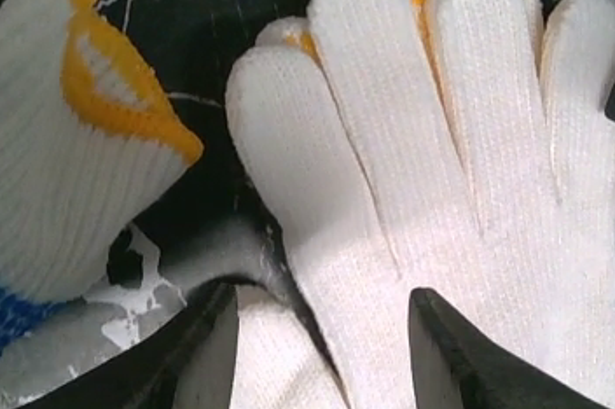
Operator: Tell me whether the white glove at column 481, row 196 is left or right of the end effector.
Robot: right
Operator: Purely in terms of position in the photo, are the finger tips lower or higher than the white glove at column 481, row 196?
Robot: Lower
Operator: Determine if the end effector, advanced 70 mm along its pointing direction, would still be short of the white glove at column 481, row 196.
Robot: No
